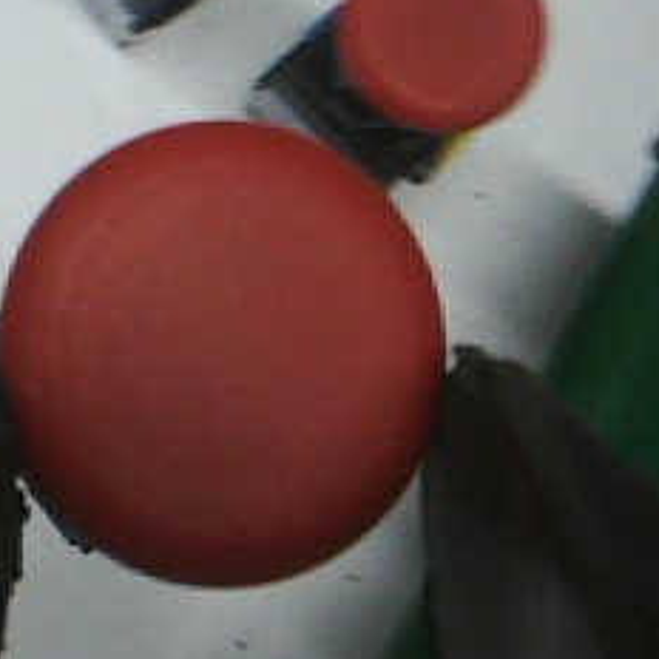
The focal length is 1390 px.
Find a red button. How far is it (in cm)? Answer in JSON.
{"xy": [220, 330], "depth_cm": 12.0}
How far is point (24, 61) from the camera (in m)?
0.306
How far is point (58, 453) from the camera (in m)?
0.118
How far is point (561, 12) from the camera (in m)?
0.331
